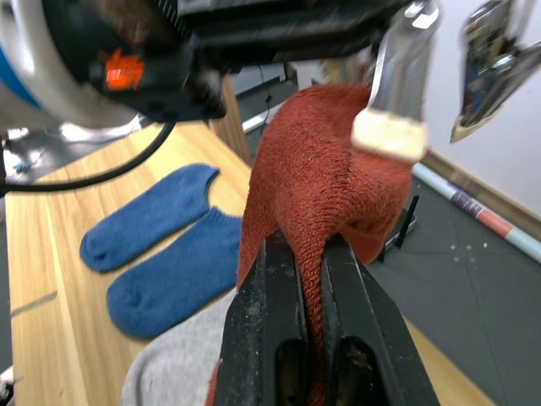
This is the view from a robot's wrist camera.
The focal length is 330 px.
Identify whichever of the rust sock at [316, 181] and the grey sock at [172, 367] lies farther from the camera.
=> The grey sock
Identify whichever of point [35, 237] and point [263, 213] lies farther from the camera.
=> Point [35, 237]
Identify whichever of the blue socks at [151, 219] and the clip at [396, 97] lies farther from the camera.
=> The blue socks
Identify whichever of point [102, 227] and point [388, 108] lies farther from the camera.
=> Point [102, 227]
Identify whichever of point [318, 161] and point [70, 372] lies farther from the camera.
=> Point [70, 372]
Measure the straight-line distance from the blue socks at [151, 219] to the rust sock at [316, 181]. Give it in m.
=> 0.345 meters
